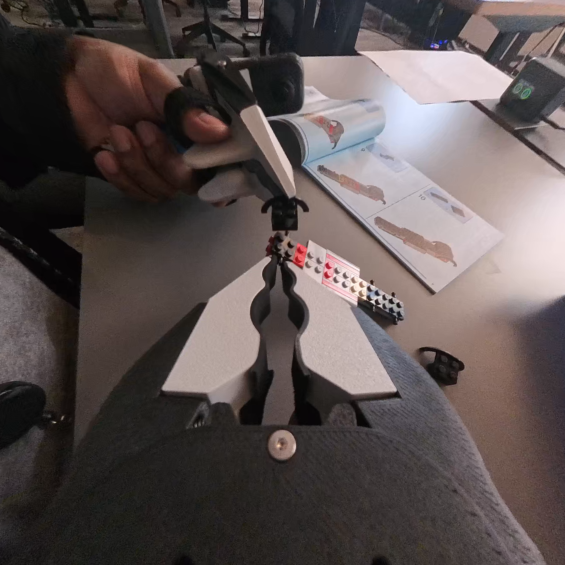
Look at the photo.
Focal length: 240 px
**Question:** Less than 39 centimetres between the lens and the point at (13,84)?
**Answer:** yes

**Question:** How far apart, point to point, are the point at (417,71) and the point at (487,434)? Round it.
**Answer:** 60 centimetres

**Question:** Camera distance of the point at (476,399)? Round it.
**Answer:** 17 centimetres

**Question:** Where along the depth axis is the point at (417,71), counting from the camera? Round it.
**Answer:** 45 centimetres

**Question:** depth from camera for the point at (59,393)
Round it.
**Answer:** 15 centimetres

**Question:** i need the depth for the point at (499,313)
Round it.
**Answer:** 21 centimetres

